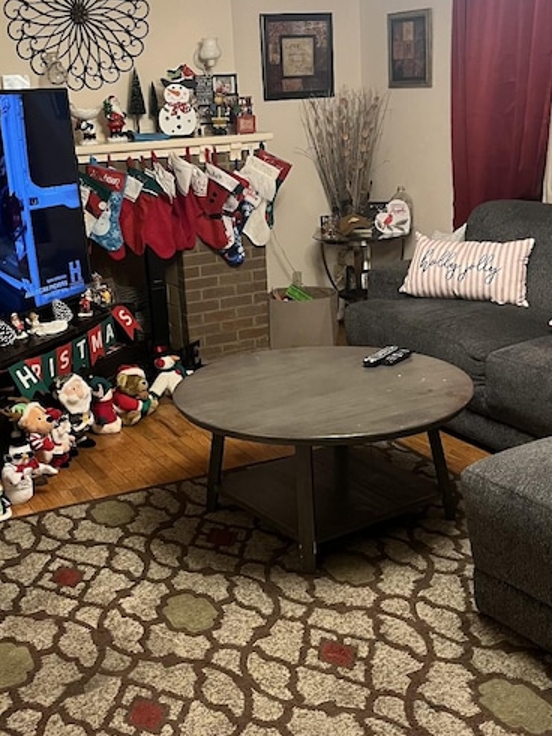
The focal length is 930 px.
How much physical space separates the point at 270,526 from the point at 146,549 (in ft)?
1.24

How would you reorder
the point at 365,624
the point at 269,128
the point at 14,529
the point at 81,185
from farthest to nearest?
the point at 269,128, the point at 81,185, the point at 14,529, the point at 365,624

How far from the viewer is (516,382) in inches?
121

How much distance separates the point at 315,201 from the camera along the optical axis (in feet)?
17.1

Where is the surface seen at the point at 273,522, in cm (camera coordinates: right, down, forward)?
(-1, 44, 269)

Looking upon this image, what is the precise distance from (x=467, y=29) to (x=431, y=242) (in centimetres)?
109

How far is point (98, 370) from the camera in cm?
392

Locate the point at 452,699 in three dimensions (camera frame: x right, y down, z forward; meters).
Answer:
(0.38, 0.72, 2.06)

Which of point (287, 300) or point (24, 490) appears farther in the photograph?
point (287, 300)

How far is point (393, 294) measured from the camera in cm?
401

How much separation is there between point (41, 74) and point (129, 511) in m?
2.26

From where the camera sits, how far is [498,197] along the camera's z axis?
4.32 meters

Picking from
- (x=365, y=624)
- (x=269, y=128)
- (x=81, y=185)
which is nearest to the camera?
(x=365, y=624)

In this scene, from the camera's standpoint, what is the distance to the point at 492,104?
4240 millimetres

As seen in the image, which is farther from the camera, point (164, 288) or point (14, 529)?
point (164, 288)

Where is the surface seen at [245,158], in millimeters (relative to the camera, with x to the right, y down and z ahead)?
(-155, -1057, 4609)

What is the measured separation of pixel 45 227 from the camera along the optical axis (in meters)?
3.72

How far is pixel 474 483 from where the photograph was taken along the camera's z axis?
2.18 m

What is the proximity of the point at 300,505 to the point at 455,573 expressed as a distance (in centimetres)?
46

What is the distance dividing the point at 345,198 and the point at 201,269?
1105 mm

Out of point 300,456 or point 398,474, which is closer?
point 300,456

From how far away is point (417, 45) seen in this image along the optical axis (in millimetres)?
4746

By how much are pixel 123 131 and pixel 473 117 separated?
1651 millimetres
